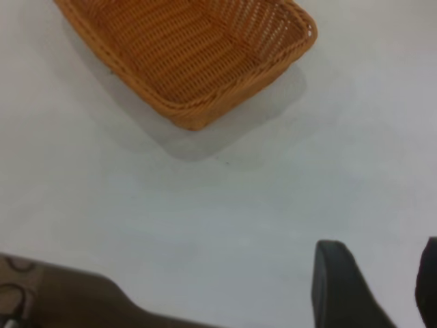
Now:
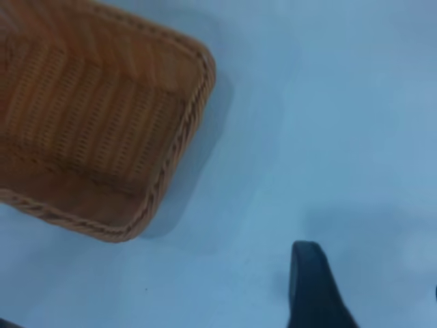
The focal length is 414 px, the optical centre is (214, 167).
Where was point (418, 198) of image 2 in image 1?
[361, 102]
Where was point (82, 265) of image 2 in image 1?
[64, 182]
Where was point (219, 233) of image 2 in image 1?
[200, 143]
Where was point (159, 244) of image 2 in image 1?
[143, 157]
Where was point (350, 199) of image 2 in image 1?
[309, 107]
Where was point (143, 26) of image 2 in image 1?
out of view
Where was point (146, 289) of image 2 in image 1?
[131, 197]
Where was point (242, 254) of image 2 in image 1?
[222, 158]
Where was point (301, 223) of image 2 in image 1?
[271, 128]
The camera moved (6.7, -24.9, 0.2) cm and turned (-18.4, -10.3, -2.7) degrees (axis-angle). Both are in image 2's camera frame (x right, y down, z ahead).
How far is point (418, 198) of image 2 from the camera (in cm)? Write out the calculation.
Match in image 1: (361, 102)
Lens distortion: small
With the camera's turn undone = (361, 102) rotated by (18.4, 10.3, 2.7) degrees = (483, -50)
Disparity in y = -50 - 198 = -248 px
Pixels from centre = -50 - 167 = -217 px
Depth = (focal length · move down - pixels from centre · move ahead) / disparity = (414 · (-24.9) - (-217) · 0.2) / (-248) = (-10308.6 - (-43.4)) / (-248) = -10265.2 / (-248) = 41.4 cm
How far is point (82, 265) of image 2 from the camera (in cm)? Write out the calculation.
Match in image 1: (64, 182)
Lens distortion: small
With the camera's turn undone = (64, 182) rotated by (18.4, 10.3, 2.7) degrees = (143, 43)
Disparity in y = 43 - 265 = -222 px
Pixels from centre = 43 - 167 = -124 px
Depth = (focal length · move down - pixels from centre · move ahead) / disparity = (414 · (-24.9) - (-124) · 0.2) / (-222) = (-10308.6 - (-24.8)) / (-222) = -10283.8 / (-222) = 46.3 cm
